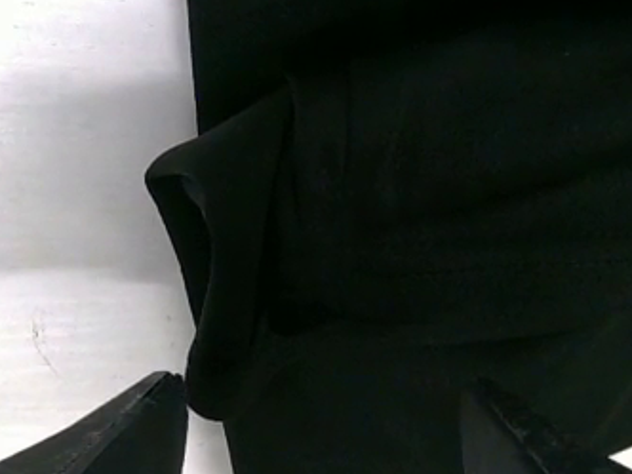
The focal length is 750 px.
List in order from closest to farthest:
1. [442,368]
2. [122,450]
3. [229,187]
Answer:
[122,450] < [229,187] < [442,368]

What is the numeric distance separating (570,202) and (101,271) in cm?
10.8

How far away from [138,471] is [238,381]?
6.1cm

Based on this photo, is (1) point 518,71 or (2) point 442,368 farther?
(2) point 442,368

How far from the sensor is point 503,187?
0.501 ft

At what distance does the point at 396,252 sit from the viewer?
0.518ft

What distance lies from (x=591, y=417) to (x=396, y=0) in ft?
0.44

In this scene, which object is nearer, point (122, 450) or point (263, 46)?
point (122, 450)

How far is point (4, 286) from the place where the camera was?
17.5 centimetres

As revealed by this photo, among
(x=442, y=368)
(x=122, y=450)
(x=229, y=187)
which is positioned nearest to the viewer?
(x=122, y=450)

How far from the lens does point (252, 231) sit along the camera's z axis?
155 millimetres

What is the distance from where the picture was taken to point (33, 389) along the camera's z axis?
0.623ft

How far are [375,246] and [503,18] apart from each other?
53 millimetres

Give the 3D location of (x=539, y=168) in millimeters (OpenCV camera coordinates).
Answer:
(46, -14, 152)

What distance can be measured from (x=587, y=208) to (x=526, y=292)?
0.074 feet

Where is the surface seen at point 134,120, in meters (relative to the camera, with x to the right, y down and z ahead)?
(-0.039, -0.024, 0.164)

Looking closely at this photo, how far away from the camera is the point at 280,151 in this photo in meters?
0.15

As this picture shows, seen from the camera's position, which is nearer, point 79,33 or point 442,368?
point 79,33

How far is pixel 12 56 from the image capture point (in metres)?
0.15

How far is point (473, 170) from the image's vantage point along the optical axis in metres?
0.15

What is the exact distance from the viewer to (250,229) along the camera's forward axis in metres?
0.15

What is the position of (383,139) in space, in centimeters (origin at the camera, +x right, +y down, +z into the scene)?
(1.4, -1.9, 15.1)

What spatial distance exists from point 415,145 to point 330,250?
2.8cm
